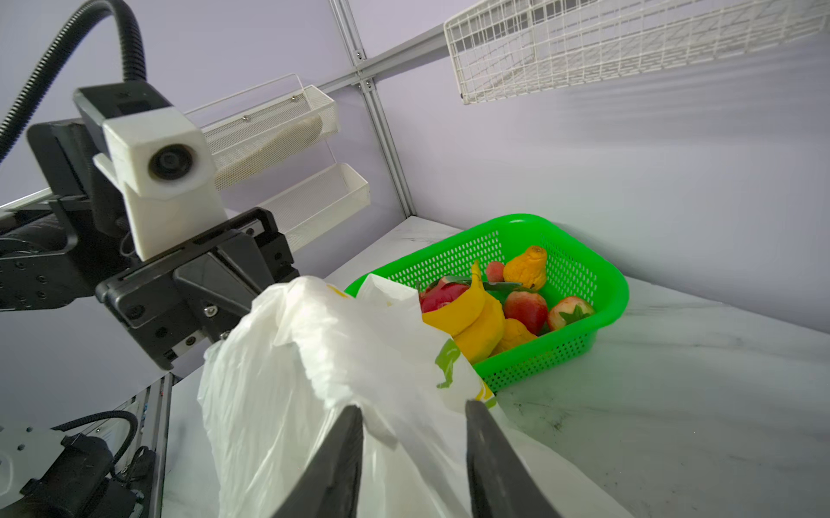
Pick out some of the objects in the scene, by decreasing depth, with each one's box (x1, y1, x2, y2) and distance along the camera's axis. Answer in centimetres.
1. white wire basket: [187, 74, 339, 190]; 60.8 cm
2. white metal shelf: [188, 74, 370, 251]; 60.8 cm
3. green plastic basket: [371, 214, 629, 392]; 41.1 cm
4. red peach: [503, 291, 548, 335]; 40.8 cm
5. red peach: [547, 296, 595, 331]; 36.7 cm
6. yellow banana: [422, 260, 485, 336]; 34.5 cm

